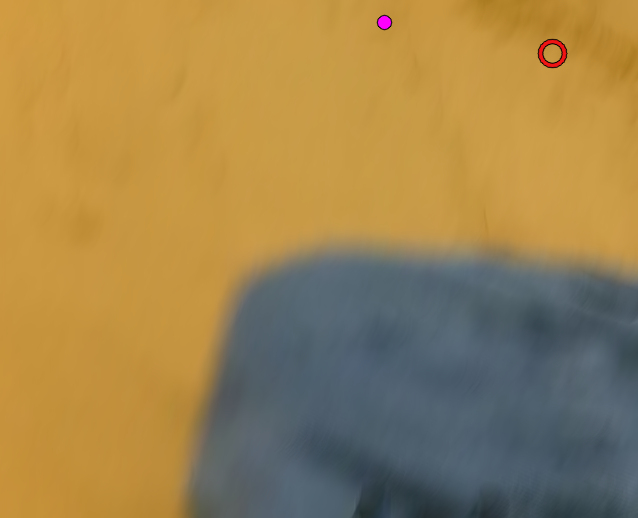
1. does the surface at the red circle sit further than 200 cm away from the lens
no
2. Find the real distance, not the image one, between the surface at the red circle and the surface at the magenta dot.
27.8 cm
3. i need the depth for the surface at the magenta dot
89.5 cm
